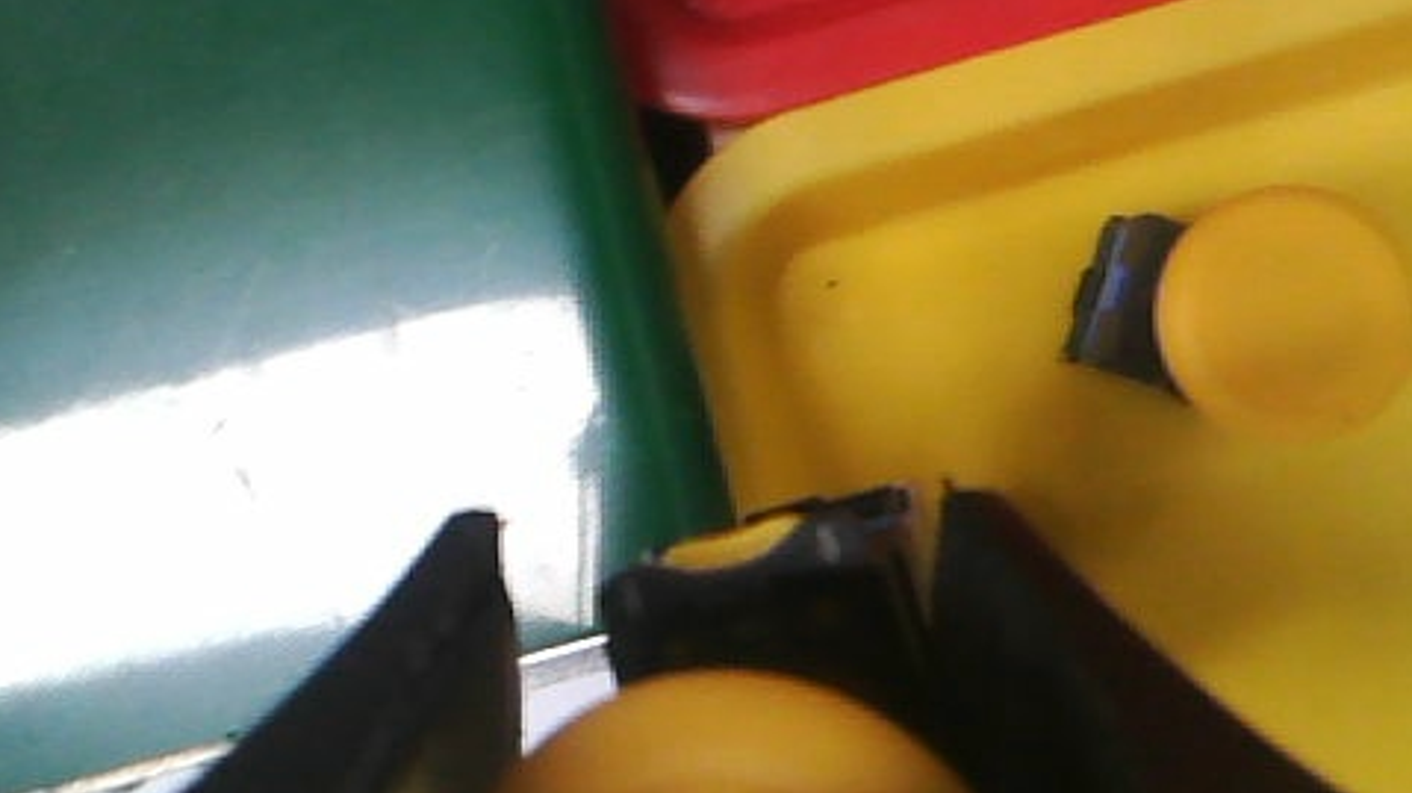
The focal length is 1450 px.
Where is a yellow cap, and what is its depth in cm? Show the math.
Pixel: (1289, 325)
Opposite edges: (1288, 187), (1288, 437)
Span in pixels = 437 - 187 = 250 px
Real span ≈ 3.7 cm
Depth = focal length * real span / span in pixels = 1450 * 3.7 / 250 = 21.5 cm
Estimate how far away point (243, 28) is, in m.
0.233
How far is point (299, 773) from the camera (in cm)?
7.7
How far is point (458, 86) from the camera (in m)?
0.230
